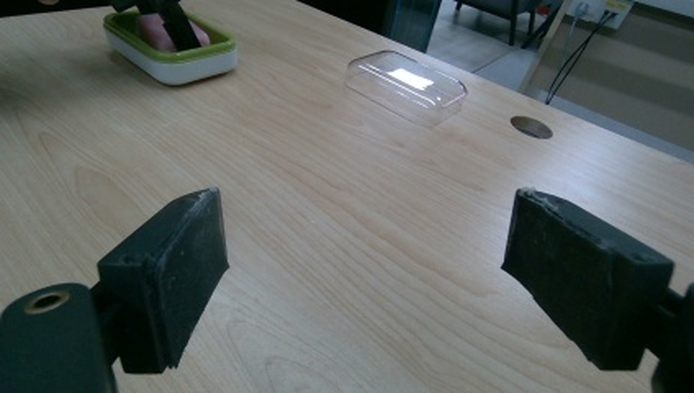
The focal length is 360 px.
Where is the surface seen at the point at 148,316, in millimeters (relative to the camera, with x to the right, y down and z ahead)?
(-35, 21, 62)

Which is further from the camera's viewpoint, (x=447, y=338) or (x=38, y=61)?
(x=38, y=61)

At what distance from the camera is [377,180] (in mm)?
302

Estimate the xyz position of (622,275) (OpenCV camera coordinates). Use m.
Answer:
(0.051, 0.015, 0.065)

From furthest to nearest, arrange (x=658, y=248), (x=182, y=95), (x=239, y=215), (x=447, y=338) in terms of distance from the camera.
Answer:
(x=182, y=95) > (x=658, y=248) > (x=239, y=215) > (x=447, y=338)

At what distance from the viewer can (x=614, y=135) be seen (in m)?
0.44

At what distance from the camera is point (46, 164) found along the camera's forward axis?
26.0 cm

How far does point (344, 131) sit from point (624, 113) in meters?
1.43

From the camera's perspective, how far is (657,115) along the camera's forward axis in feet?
4.17

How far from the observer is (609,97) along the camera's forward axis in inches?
51.19

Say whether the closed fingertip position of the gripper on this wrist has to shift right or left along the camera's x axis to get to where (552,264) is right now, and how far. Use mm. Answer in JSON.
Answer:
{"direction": "right", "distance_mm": 39}

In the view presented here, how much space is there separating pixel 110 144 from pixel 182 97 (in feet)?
0.31

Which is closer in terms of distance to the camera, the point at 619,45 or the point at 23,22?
the point at 23,22

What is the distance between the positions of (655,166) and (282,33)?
0.51 m

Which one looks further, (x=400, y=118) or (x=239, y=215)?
(x=400, y=118)

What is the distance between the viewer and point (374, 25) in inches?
50.92

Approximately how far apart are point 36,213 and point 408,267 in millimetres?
243

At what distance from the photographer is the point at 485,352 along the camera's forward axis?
0.666ft

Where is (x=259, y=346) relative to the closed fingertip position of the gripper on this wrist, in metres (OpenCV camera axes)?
(-0.054, 0.072, 0.073)

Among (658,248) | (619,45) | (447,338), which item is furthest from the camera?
(619,45)

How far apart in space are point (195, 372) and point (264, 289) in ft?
0.18

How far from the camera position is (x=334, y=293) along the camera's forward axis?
215 millimetres

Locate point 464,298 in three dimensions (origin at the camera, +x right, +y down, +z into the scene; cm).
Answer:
(7.6, 6.6, 22.8)

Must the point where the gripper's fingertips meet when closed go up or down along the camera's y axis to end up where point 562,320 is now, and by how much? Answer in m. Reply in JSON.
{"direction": "down", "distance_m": 0.022}

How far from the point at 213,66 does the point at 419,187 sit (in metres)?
0.25

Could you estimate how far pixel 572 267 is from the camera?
76 millimetres

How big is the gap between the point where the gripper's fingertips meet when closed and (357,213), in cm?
15.6
